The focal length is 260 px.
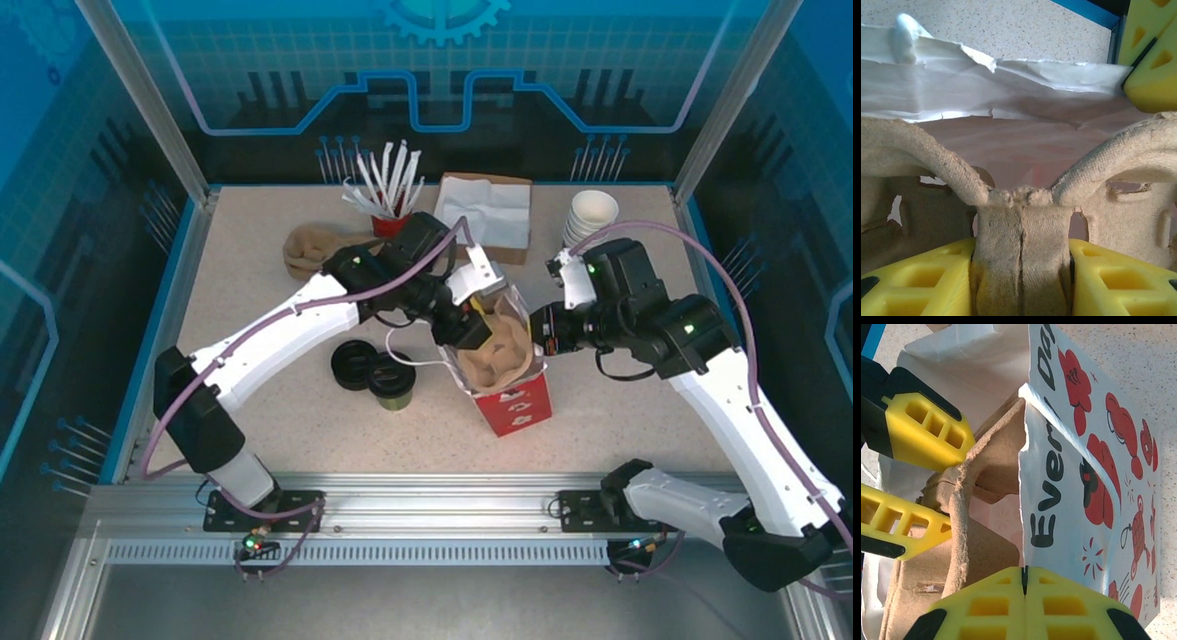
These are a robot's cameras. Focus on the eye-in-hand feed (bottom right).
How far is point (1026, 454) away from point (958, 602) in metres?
0.054

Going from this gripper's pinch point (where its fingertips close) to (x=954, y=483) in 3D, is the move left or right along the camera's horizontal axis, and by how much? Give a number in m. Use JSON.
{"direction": "left", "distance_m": 0.034}

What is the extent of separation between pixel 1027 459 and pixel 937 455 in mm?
65

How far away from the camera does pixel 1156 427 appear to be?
341mm

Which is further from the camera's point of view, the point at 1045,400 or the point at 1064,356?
the point at 1064,356

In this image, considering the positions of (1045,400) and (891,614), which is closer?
(1045,400)

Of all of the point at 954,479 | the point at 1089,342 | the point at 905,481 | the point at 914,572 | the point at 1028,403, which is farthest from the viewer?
the point at 1089,342

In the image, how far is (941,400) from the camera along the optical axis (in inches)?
5.36

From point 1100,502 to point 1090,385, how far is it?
7.0 centimetres

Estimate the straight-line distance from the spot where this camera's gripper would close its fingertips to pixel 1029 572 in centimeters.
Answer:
1.1

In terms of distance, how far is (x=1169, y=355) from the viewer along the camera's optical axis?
1.146 feet

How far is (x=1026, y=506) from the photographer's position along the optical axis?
9.2 cm

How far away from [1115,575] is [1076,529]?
5.8cm

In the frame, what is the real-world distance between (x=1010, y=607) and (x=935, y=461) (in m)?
0.105

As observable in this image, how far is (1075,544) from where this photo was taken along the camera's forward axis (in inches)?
4.52

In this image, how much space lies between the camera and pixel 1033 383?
10.4cm

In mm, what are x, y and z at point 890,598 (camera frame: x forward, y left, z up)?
(152, 76, -69)

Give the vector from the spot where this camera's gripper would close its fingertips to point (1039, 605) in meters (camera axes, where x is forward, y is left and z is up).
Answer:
(-0.027, -0.003, 0.004)

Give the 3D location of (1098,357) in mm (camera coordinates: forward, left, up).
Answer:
(393, -122, 191)

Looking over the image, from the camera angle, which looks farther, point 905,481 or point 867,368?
point 905,481

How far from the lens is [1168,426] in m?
0.335

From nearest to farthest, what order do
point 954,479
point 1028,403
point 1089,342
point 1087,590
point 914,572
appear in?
1. point 1087,590
2. point 1028,403
3. point 954,479
4. point 914,572
5. point 1089,342

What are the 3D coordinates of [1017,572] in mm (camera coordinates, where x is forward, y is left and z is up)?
(84, 0, -30)

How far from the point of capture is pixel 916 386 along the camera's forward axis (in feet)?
0.424

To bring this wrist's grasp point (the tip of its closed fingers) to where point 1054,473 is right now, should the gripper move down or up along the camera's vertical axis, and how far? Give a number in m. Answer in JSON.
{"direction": "up", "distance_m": 0.039}

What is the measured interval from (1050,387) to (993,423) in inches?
1.19

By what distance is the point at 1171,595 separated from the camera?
0.301m
